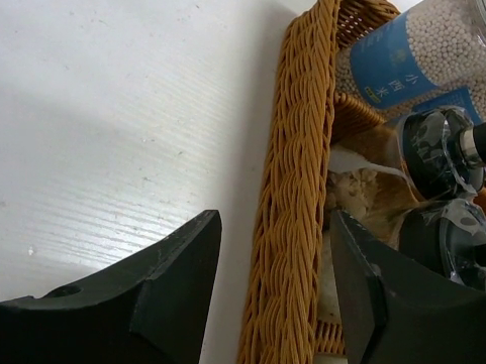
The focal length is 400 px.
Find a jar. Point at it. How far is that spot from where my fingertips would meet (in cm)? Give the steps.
Where the fingertips would meet: at (274, 218), depth: about 14.9 cm
Jar: at (477, 22), depth: about 22.9 cm
Ahead = object depth - fingertip depth = 22.9 - 14.9 = 8.0 cm
Right of the fingertips: about 11.7 cm
Down from the fingertips: about -10.6 cm
Total distance = sqrt(ahead^2 + right^2 + down^2) = sqrt(8.0^2 + 11.7^2 + (-10.6)^2) = 17.7 cm
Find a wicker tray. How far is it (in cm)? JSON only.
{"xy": [281, 338], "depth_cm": 20.0}
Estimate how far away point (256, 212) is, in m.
0.27
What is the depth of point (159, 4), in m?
0.26
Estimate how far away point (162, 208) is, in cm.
22.6
